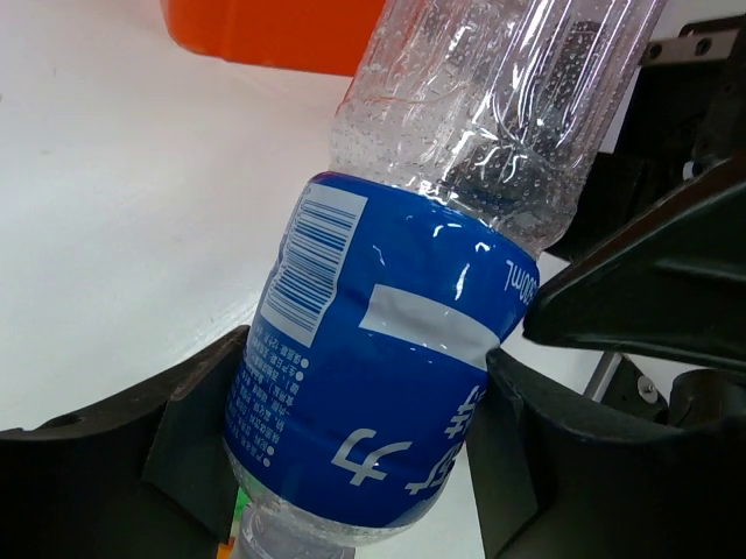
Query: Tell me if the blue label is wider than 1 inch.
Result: yep
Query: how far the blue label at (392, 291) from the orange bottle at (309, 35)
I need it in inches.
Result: 15.9 inches
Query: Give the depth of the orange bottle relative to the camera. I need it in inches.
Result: 16.3 inches
